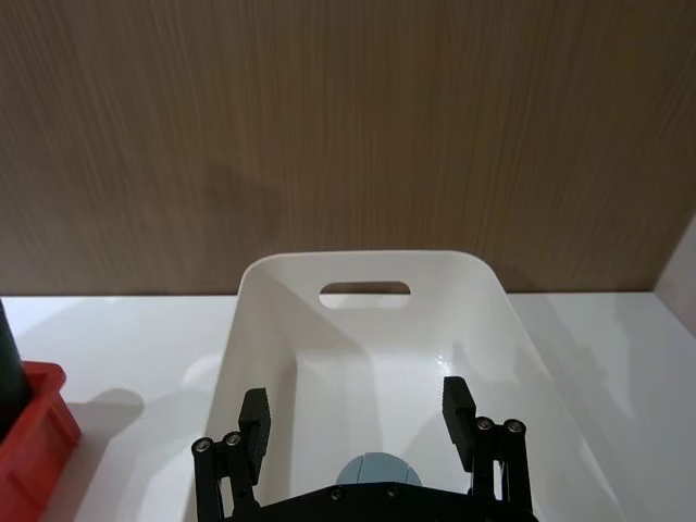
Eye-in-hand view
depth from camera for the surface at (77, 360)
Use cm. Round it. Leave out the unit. 42
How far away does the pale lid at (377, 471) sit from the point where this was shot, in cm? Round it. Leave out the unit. 24
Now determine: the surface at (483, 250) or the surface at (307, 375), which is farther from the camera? surface at (483, 250)
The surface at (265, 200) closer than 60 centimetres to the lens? yep
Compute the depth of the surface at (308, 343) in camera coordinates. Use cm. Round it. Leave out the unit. 40
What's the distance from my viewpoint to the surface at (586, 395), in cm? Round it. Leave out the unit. 39
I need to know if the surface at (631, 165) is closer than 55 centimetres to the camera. yep
